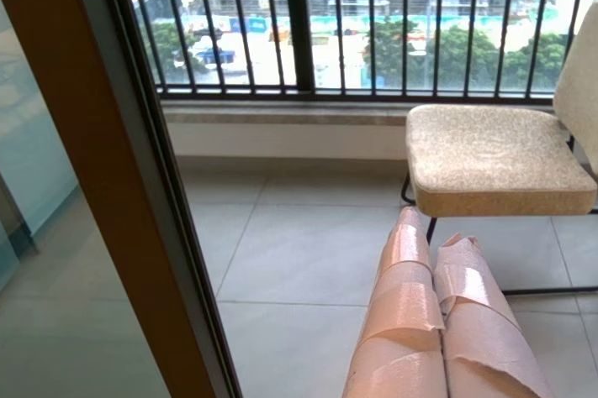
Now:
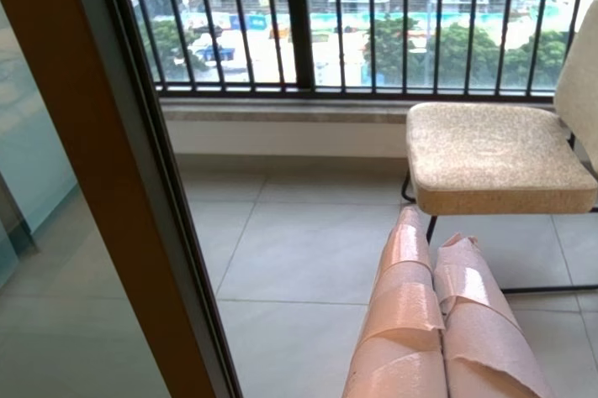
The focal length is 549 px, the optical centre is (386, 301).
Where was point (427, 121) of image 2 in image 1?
[427, 123]
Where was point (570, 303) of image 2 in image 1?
[570, 305]
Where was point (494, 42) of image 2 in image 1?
[494, 44]
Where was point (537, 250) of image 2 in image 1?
[537, 252]
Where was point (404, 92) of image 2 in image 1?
[403, 95]
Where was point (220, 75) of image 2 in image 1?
[220, 78]
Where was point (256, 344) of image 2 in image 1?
[256, 346]
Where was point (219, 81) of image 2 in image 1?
[219, 83]
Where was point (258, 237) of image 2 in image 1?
[258, 239]
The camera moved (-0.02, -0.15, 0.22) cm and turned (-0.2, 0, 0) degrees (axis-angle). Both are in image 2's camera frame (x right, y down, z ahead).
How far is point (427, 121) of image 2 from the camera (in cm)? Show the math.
In image 1: (427, 123)
Lens distortion: small
Corrected for the turn = (427, 123) rotated by (0.2, 0, 0) degrees = (427, 121)
Disparity in x = 427 − 427 = 0 px, too small to triangulate
Estimated depth ≈ 180.8 cm
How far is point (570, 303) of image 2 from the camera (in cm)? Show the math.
In image 1: (570, 305)
Lens distortion: small
Corrected for the turn = (570, 305) rotated by (0.2, 0, 0) degrees = (570, 303)
Disparity in x = 570 − 570 = 0 px, too small to triangulate
Estimated depth ≈ 178.5 cm
